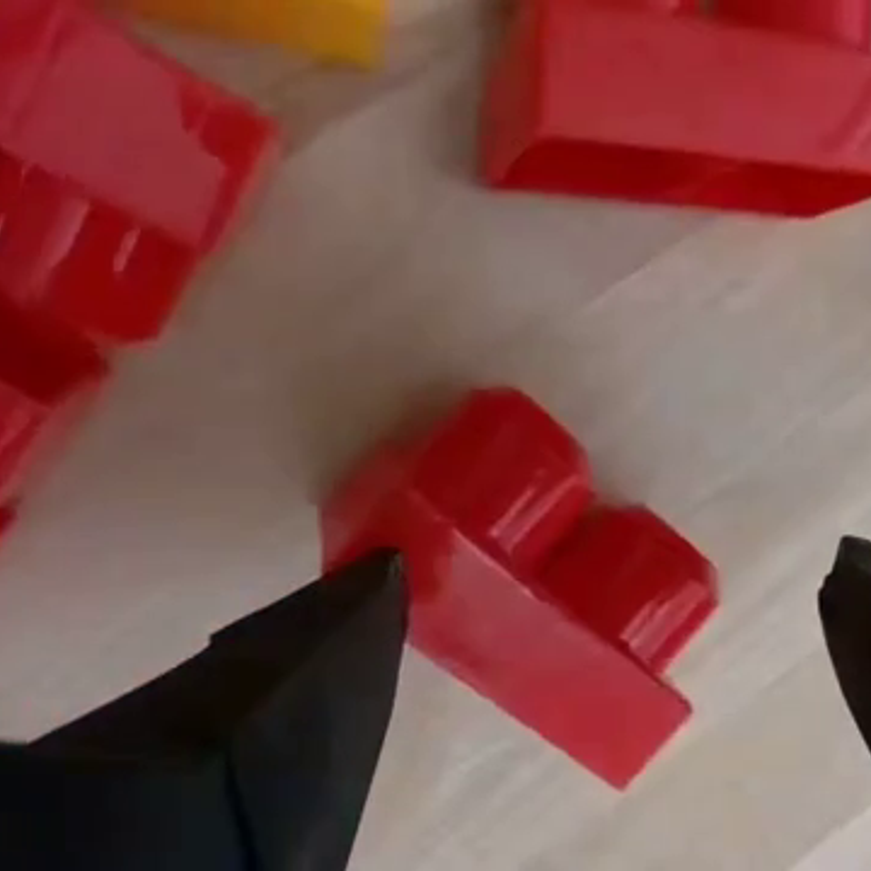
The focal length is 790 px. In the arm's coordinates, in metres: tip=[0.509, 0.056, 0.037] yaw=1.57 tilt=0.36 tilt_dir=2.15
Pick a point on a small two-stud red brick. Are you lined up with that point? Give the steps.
Small two-stud red brick: pixel (518, 569)
Spot straight below the gripper: (565, 536)
Error right in the image ≈ -0.009 m
Error up in the image ≈ -0.003 m
Image right, in the arm's axes = (cos(yaw), sin(yaw)) = (cos(1.57), sin(1.57)) = (0.001, 1.000)
Image up, in the arm's axes = (-sin(yaw), cos(yaw)) = (-1.000, 0.001)
Move = error right * image right + error up * image up = -0.009 * (0.001, 1.000) + (-0.003) * (-1.000, 0.001) = (0.003, -0.009) m
Target = tip + move = (0.509, 0.056) + (0.003, -0.009) = (0.512, 0.047) m
Distance to move = sqrt(0.003^2 + (-0.009)^2) = 0.009 m
Lined up (within 0.02 m)? 0.009 < 0.02, so yes
